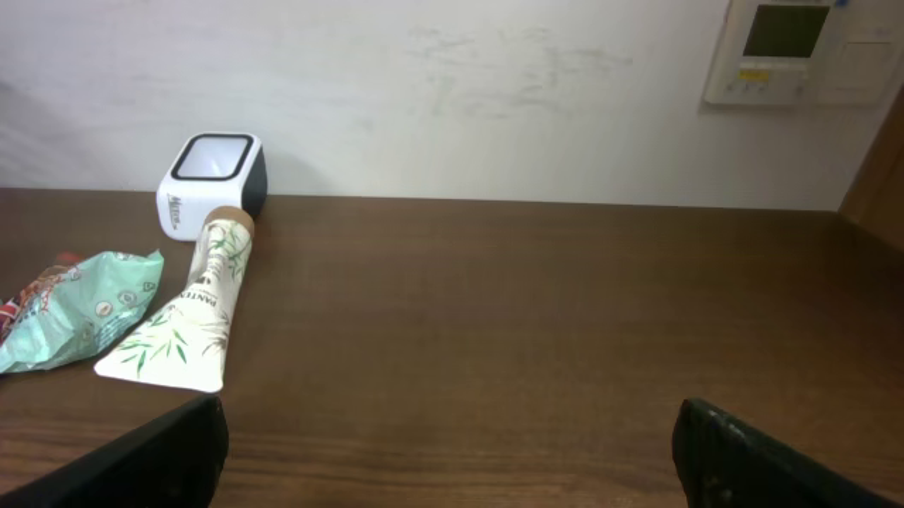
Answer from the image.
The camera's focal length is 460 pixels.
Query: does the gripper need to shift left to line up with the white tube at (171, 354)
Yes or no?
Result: Yes.
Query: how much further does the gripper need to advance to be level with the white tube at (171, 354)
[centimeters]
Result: 18.0 centimeters.
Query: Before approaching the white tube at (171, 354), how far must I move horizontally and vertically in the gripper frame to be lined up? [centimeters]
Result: 18.9 centimeters to the left and 12.1 centimeters down.
